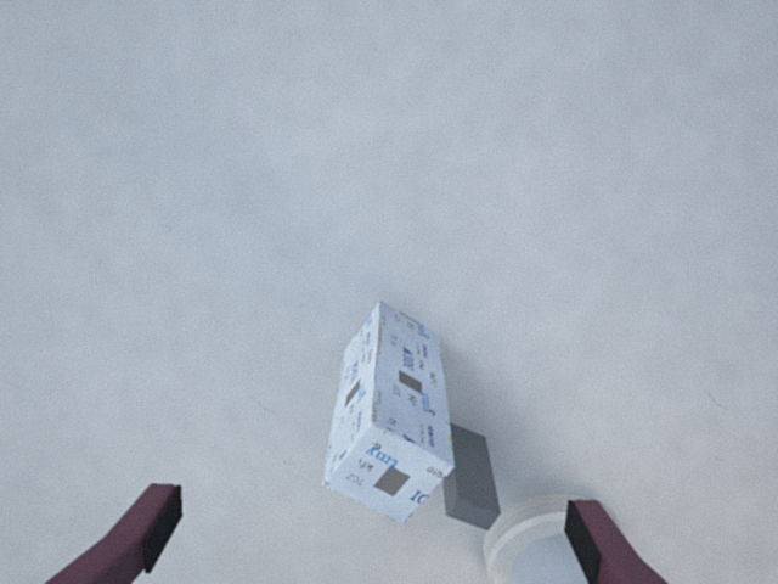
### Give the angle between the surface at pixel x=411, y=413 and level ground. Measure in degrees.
90

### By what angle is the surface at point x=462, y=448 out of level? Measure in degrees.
90

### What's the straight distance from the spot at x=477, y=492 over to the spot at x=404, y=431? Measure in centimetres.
10

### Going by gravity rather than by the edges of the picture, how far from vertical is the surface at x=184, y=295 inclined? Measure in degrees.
90

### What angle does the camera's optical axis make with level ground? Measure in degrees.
65

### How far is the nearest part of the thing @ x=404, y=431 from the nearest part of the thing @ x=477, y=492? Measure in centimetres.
4

